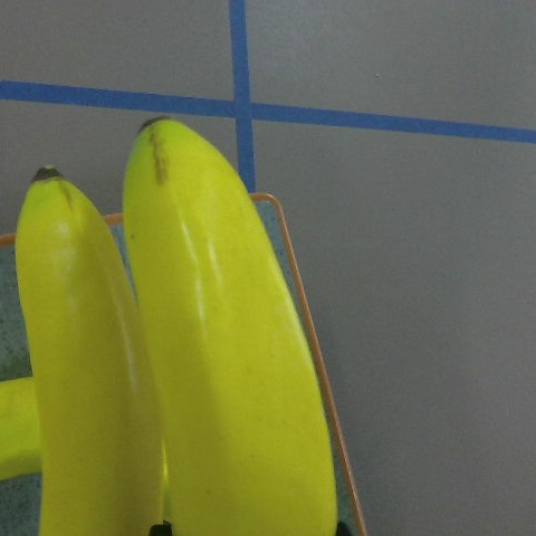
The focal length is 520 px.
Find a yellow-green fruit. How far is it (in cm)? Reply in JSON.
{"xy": [246, 429], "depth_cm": 11.2}
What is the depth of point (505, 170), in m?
0.366
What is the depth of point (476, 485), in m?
0.330
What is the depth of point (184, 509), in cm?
11.6
